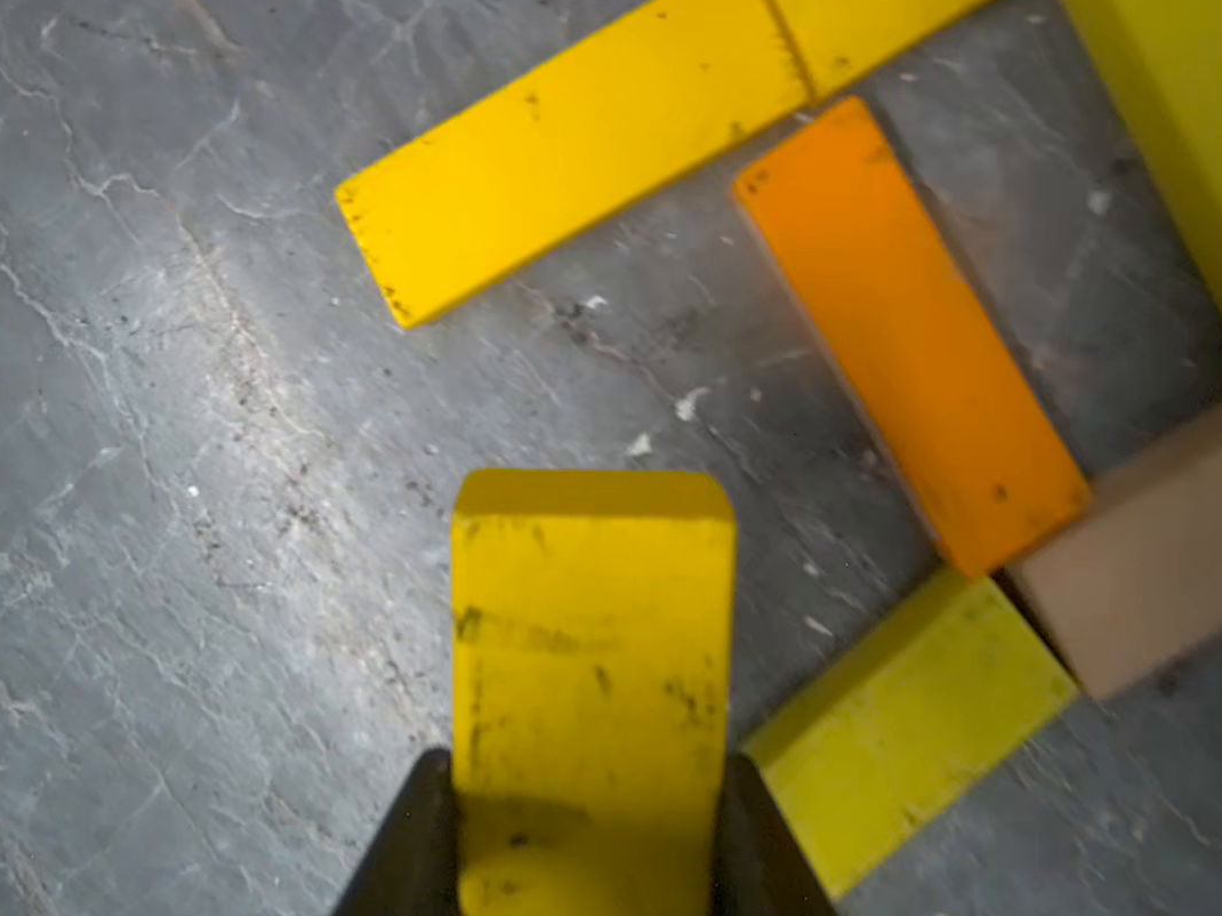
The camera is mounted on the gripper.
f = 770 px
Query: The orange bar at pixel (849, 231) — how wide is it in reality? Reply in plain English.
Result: Somewhere near 0.029 m.
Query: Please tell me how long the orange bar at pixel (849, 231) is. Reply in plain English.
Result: Around 0.088 m, longest side.
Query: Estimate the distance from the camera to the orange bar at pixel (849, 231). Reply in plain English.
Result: 0.148 m or so.
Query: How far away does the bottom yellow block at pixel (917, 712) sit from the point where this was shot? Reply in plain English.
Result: The camera is 0.152 m from the bottom yellow block at pixel (917, 712).
